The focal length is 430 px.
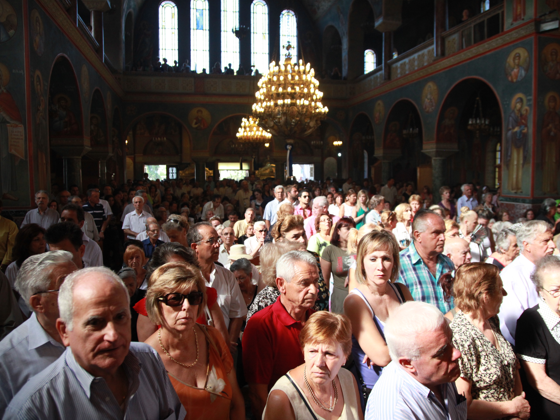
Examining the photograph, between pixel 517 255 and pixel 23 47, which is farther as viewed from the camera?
pixel 23 47

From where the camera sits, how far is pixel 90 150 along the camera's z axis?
1226 centimetres

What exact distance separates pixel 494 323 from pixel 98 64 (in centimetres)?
1362

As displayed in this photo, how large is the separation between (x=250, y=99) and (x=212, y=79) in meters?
1.92

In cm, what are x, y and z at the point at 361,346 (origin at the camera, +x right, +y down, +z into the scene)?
(46, 77, 243)

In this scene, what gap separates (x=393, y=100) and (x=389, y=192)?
13.3ft

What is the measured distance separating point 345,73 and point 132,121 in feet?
32.7

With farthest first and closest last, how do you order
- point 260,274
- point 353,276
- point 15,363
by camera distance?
1. point 260,274
2. point 353,276
3. point 15,363

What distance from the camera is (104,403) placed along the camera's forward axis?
156 cm

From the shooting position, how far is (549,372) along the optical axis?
2.59 meters

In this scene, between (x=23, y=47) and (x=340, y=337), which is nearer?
(x=340, y=337)

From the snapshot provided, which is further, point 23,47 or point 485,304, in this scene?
point 23,47

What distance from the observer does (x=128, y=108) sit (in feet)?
63.2

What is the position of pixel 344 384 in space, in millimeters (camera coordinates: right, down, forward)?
(318, 861, 2134)

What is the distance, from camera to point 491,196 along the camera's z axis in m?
10.3

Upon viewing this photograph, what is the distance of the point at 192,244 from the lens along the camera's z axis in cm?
347

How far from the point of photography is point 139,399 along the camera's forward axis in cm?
168

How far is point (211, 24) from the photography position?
23.2m

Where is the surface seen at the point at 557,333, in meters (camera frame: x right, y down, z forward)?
(1.69, 0.75, 2.60)

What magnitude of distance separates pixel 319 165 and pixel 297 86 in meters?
14.8

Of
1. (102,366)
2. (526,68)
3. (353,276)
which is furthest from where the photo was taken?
(526,68)

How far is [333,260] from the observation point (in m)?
4.28

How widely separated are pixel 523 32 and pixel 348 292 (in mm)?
9542
